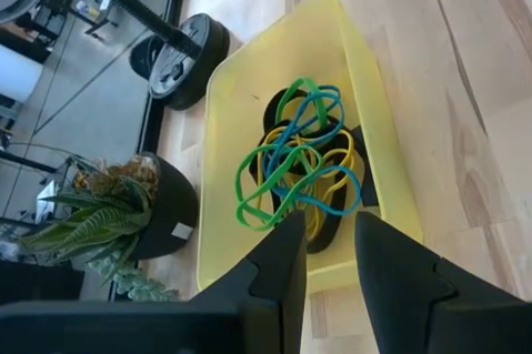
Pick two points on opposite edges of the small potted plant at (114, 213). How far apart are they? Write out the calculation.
True size: about 10.7 cm
Opposite edges: (62, 190), (182, 244)
Size in the image = sqrt((182 - 62)^2 + (244 - 190)^2) = 132 px
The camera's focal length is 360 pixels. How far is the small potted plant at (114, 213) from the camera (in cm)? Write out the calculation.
Depth = focal length * true size / size in the image = 360 * 10.7 / 132 = 29.2 cm
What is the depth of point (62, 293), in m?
2.207
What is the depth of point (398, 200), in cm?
18.7
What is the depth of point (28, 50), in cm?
445.3
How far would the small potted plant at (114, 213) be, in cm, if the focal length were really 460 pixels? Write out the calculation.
Depth = focal length * true size / size in the image = 460 * 10.7 / 132 = 37.3 cm
